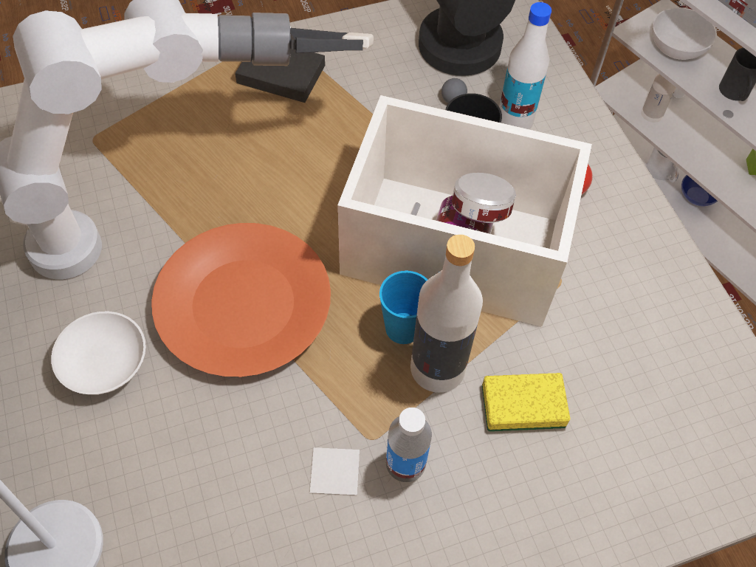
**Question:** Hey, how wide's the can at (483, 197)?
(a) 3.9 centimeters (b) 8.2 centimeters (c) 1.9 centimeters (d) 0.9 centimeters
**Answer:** (b) 8.2 centimeters

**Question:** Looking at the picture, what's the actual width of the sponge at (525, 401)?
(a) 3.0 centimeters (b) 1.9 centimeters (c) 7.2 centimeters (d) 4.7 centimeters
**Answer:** (c) 7.2 centimeters

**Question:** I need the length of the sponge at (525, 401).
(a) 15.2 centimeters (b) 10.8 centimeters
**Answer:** (b) 10.8 centimeters

